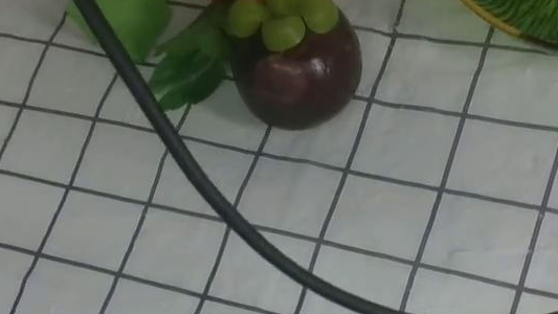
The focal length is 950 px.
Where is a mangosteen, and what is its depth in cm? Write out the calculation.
Location: (295, 57)
Opposite edges: (239, 88), (346, 18)
Span in pixels = sqrt((346 - 239)**2 + (88 - 18)**2) = 128 px
Physical span ~ 5.9 cm
Depth = focal length * physical span / span in pixels = 950 * 5.9 / 128 = 43.8 cm
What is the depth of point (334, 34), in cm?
43.8
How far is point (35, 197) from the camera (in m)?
0.504
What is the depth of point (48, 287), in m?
0.481
